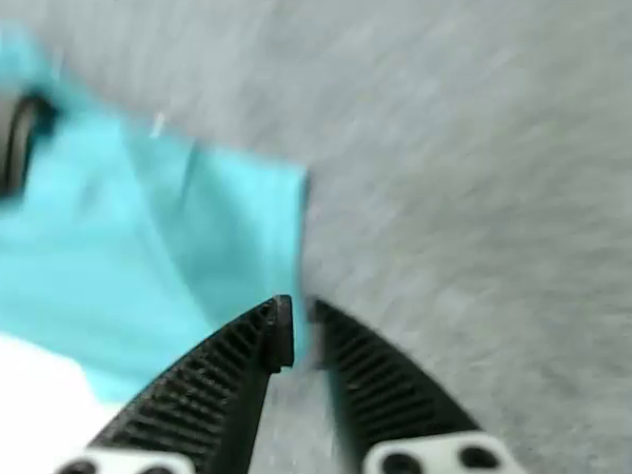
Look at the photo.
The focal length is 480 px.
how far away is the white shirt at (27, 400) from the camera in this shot about 23.4 centimeters
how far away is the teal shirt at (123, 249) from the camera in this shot about 22.4 centimeters
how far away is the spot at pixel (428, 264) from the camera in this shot about 23.2 centimeters
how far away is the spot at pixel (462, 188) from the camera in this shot about 23.1 centimeters
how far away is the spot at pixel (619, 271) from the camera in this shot about 23.2 centimeters
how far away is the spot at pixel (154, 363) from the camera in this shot about 21.4 centimeters
